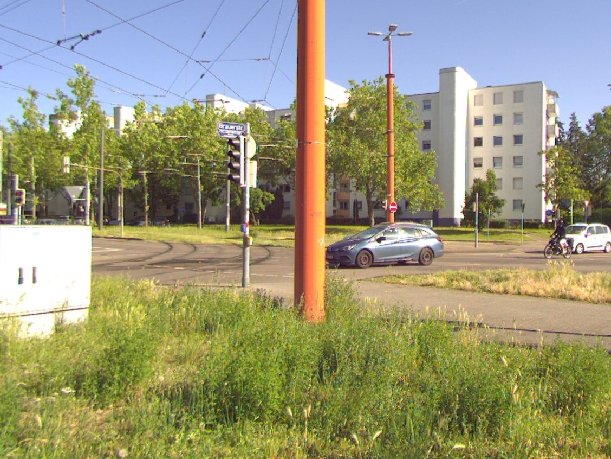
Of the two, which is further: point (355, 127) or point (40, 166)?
point (40, 166)

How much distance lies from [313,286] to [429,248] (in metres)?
12.9

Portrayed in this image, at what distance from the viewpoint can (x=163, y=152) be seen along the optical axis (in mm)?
68300

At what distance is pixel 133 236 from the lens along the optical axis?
1561 inches

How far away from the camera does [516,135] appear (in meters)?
72.1

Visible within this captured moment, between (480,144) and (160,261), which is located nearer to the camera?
(160,261)

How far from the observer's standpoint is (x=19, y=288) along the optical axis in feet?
22.7

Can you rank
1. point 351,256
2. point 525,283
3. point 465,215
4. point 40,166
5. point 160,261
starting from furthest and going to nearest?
point 40,166, point 465,215, point 160,261, point 351,256, point 525,283

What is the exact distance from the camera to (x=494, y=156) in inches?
2769

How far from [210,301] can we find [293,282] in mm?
1280

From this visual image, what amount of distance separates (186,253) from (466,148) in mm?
55448

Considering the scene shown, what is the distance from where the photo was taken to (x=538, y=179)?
57.9 meters

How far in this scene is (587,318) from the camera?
8090 mm

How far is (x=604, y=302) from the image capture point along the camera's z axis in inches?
375

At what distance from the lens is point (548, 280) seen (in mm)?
11380

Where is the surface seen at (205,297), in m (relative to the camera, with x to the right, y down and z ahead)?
(-1.32, 0.86, 7.27)

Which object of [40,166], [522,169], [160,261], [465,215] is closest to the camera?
[160,261]

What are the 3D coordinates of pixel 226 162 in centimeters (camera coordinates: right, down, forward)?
(-186, -153, 1275)

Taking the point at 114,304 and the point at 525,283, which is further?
the point at 525,283

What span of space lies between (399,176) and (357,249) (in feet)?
122

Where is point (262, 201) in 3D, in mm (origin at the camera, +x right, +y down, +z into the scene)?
(-5851, -3834, 75242)

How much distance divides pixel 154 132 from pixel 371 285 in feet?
184

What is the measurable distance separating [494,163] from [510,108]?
23.6 ft
